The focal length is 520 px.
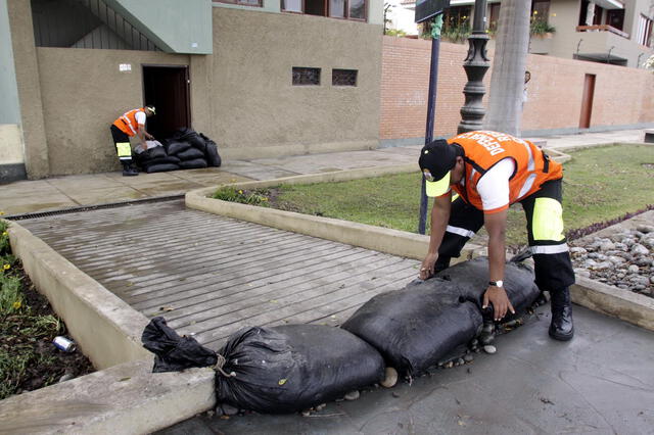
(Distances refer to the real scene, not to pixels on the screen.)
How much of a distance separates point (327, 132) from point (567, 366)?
37.2 feet

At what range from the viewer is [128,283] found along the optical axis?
14.9 ft

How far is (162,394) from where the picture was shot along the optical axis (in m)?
2.44

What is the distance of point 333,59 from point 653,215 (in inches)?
348

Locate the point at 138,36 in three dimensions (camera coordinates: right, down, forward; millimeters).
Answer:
(-3987, -3836, 11062)

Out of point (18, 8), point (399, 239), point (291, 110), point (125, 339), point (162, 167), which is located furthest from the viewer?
point (291, 110)

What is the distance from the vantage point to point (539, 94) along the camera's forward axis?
69.3ft

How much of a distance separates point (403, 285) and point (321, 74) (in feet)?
33.0

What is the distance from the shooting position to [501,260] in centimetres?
310

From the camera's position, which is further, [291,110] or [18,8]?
[291,110]

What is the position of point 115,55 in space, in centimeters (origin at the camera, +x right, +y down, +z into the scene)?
(-414, -318, 1027)

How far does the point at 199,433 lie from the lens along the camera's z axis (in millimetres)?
2459

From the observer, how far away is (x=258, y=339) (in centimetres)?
266

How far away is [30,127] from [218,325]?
793 cm

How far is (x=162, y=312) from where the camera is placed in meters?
3.86

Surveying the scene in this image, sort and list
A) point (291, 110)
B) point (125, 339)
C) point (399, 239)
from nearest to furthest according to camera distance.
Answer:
point (125, 339)
point (399, 239)
point (291, 110)

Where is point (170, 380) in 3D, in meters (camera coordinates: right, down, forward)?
(-0.76, 0.79, 2.55)

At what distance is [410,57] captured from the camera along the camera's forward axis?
1537 cm

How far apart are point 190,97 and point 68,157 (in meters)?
2.82

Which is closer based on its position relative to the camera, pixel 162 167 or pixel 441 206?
pixel 441 206

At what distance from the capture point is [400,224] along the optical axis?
20.6ft

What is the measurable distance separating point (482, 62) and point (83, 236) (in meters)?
5.07

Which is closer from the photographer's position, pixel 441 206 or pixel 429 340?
pixel 429 340
